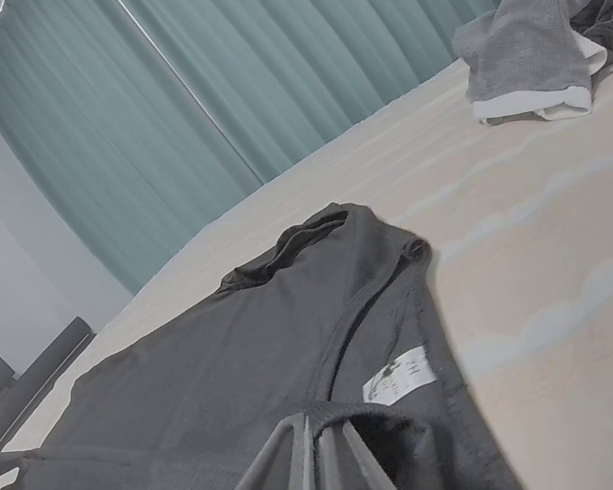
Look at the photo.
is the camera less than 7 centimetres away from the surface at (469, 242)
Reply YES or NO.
NO.
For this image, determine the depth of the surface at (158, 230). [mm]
1978 millimetres.
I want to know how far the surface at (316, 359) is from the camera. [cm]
15.3 centimetres.
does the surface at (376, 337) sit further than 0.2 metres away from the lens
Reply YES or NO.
NO.
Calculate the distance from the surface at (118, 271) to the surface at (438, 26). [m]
2.724 metres.
